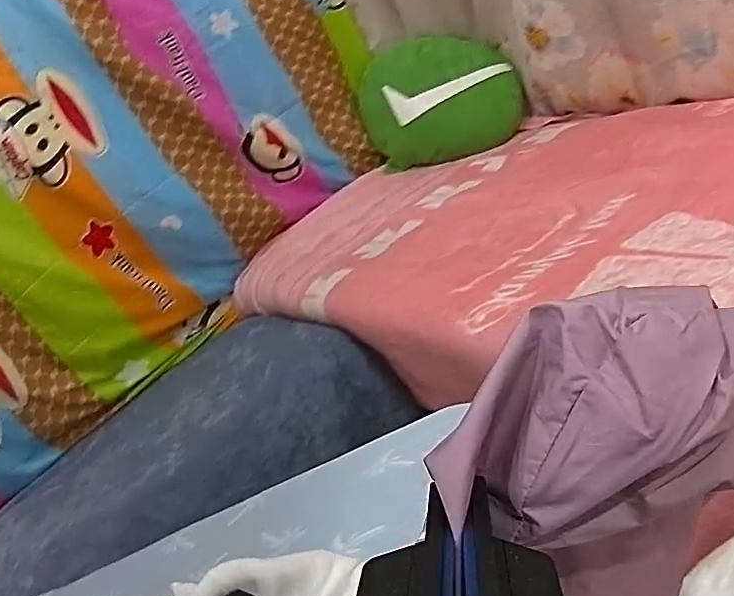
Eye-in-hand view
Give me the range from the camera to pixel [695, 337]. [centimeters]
12.7 centimeters
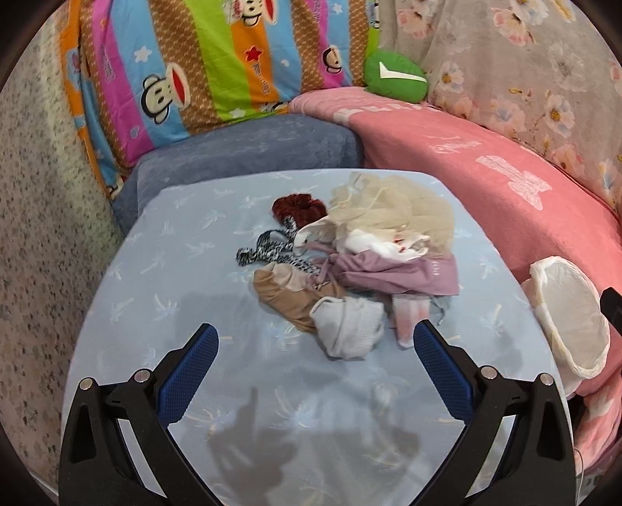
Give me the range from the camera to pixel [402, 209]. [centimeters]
26.8 centimeters
